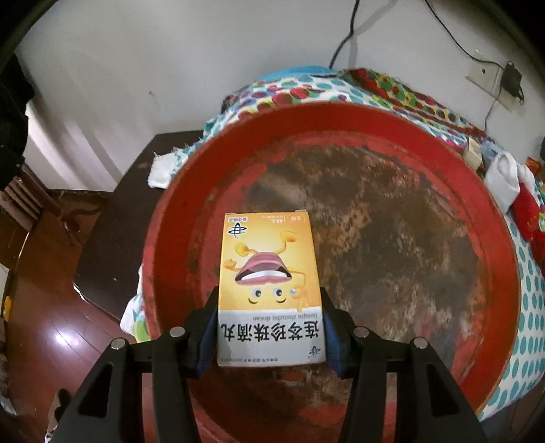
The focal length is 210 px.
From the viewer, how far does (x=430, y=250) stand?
0.459 ft

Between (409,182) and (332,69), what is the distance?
0.942 ft

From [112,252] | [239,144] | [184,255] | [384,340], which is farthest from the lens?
[112,252]

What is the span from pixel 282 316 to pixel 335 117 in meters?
0.206

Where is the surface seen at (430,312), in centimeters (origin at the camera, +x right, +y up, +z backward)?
(12.3, -5.9, -11.6)

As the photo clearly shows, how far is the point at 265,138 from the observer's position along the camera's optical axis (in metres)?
0.196

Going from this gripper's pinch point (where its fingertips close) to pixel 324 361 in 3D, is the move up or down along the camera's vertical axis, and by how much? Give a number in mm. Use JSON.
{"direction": "down", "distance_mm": 24}

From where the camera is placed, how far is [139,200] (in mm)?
380

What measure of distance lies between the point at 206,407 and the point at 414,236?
19.2 centimetres

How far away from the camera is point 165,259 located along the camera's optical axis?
12.1cm

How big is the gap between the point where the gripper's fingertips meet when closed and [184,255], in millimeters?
66

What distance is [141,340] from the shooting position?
12.2 centimetres

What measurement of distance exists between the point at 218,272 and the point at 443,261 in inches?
7.40

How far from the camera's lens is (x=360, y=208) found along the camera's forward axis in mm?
164

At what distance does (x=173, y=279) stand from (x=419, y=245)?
0.624 feet

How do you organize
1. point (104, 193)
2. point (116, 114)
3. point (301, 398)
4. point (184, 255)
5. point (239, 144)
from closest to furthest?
point (301, 398), point (184, 255), point (239, 144), point (116, 114), point (104, 193)

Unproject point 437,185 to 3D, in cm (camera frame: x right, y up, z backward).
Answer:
(18.9, 5.5, -17.3)

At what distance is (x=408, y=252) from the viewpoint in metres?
0.141

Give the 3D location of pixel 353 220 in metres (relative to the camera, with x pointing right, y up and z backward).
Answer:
(0.068, 0.011, -0.158)

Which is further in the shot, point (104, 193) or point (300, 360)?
point (104, 193)

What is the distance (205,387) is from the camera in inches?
3.52

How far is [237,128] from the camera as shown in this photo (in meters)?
0.176

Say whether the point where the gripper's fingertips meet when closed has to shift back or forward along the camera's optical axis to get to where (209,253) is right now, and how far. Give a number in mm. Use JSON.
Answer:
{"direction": "forward", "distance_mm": 21}

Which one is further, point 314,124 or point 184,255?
point 314,124

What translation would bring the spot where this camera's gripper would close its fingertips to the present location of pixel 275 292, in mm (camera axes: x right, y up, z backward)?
(3, 7, 33)

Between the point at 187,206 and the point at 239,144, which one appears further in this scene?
the point at 239,144

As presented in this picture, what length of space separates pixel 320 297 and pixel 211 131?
1.161 ft
